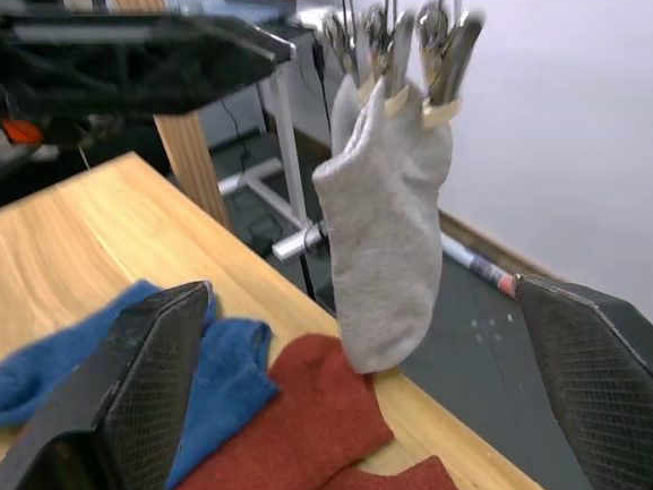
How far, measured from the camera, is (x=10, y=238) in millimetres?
462

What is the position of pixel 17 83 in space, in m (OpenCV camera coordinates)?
(-0.095, -0.050, 0.134)

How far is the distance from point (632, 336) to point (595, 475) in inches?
0.99

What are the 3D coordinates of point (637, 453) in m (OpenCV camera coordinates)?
(0.046, 0.031, 0.065)

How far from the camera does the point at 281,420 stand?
276 millimetres

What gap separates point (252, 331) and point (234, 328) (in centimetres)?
1.5

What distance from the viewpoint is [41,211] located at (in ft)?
1.631

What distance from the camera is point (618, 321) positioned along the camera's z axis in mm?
72

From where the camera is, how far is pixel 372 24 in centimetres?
19.0

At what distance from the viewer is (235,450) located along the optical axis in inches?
10.36

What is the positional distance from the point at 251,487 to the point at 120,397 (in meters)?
0.219

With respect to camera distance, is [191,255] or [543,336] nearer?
[543,336]

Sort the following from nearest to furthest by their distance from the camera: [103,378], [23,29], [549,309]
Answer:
[103,378]
[549,309]
[23,29]

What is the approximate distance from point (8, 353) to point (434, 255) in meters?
0.335

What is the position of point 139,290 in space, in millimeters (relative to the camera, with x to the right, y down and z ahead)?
(-159, 39, 373)

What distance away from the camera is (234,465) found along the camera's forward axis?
0.256 m

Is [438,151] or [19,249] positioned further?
[19,249]

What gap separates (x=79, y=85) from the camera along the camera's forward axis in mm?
134

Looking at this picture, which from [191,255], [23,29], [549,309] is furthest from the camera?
[191,255]

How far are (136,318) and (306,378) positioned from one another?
0.762 ft

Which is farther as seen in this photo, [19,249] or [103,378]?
[19,249]

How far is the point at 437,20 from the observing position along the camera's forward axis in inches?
7.24

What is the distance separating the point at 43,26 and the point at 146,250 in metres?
0.316
